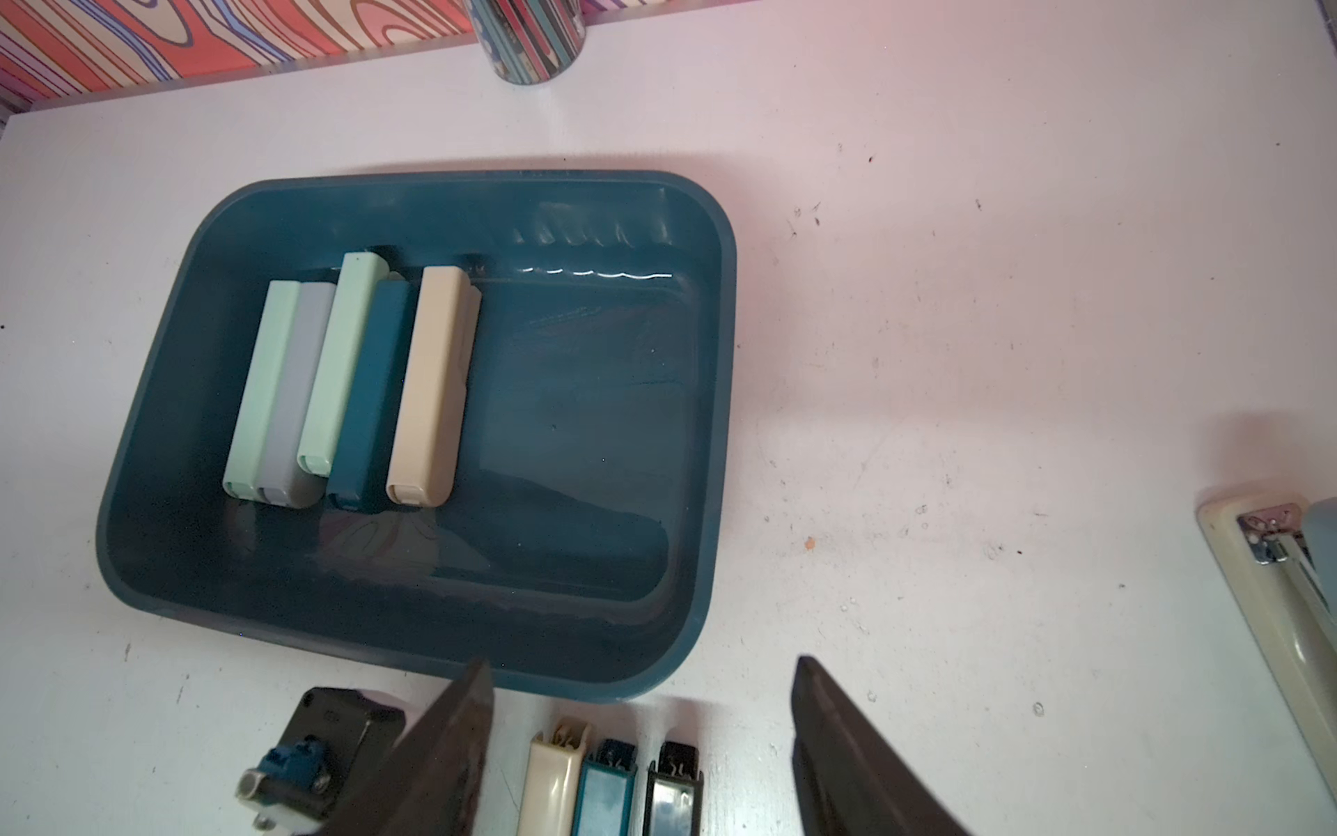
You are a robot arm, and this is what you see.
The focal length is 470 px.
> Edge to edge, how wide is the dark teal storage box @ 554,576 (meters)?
0.250 meters.
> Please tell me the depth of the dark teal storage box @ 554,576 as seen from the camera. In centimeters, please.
28.5 centimeters.
